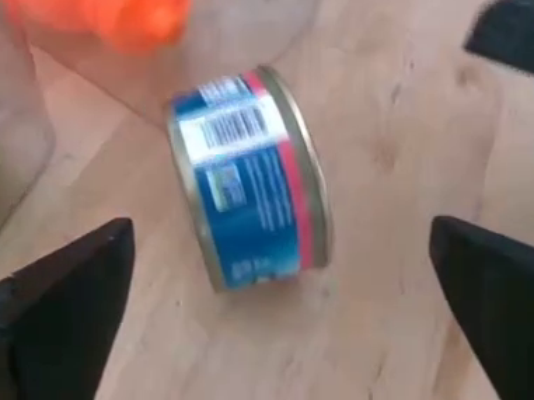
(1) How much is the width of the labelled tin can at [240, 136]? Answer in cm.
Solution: Roughly 4.6 centimetres.
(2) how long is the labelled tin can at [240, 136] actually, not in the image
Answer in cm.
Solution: Roughly 7.8 centimetres.
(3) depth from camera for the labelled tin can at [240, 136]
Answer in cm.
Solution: Roughly 15.7 centimetres.
